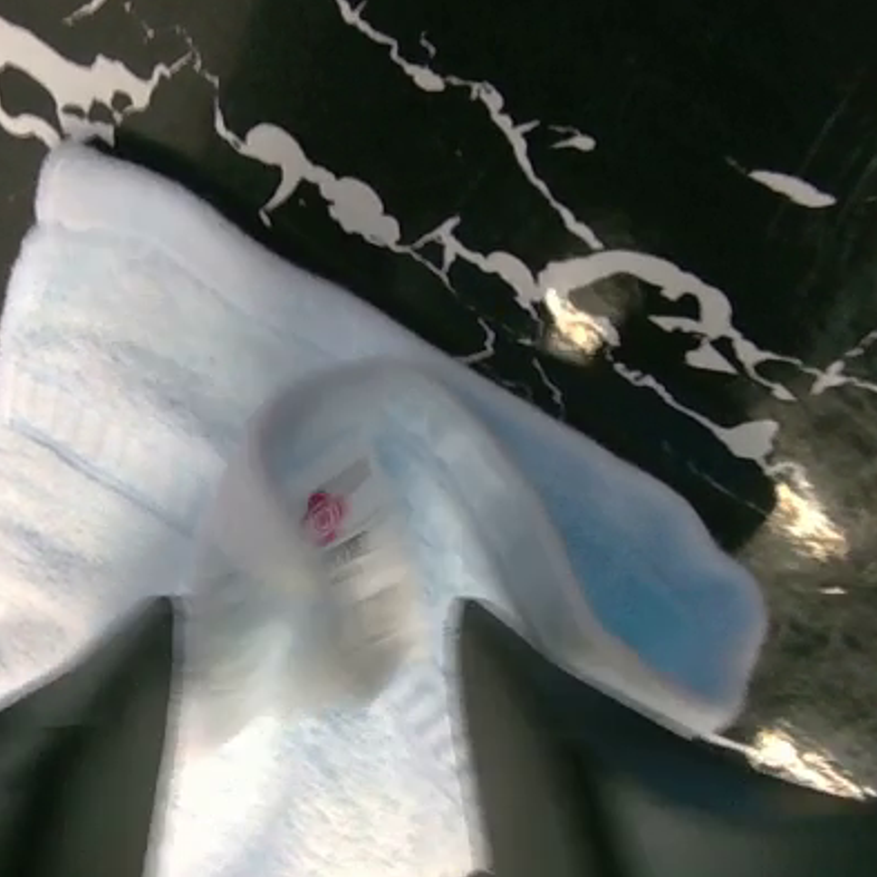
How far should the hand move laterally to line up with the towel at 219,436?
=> From here, 0.019 metres to the left.
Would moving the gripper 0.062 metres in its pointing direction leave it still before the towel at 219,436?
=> No
